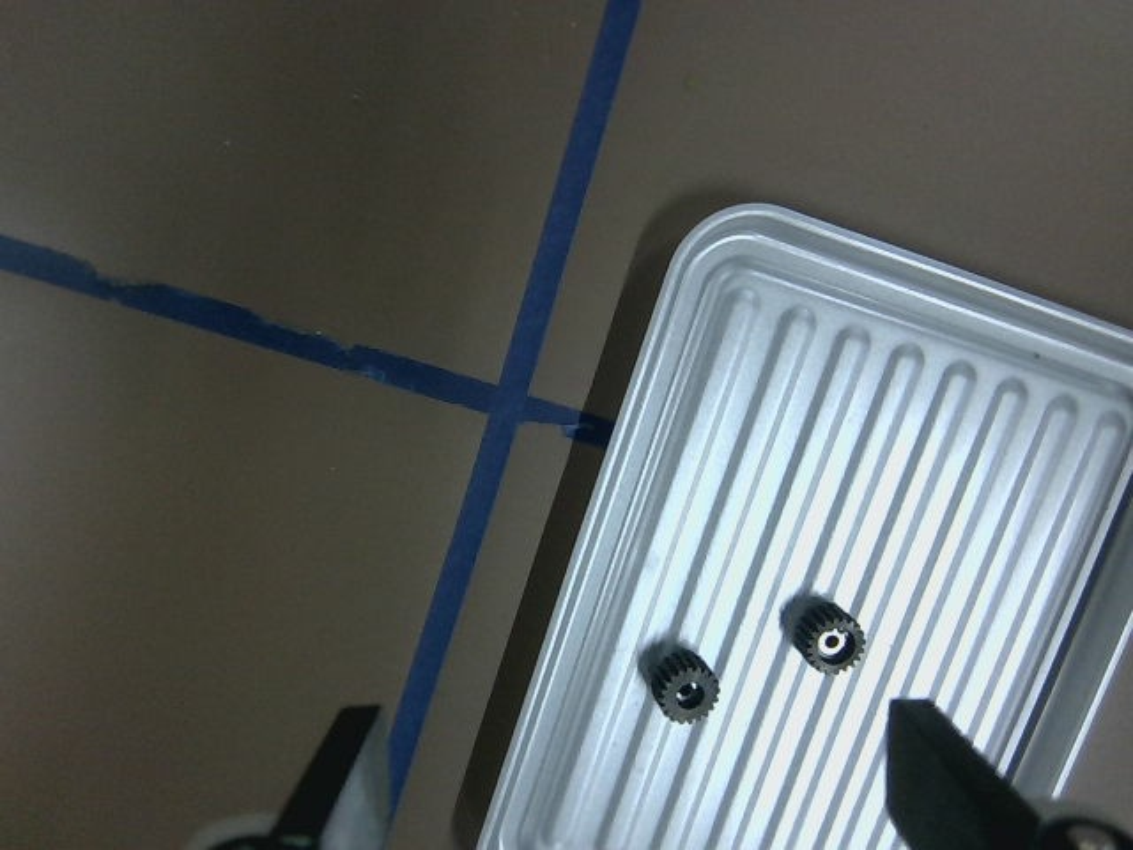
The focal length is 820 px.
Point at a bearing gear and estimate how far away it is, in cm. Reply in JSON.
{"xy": [682, 682], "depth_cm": 27.4}
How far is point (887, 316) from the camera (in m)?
0.27
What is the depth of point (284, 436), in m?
0.26
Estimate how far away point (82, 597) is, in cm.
26.4
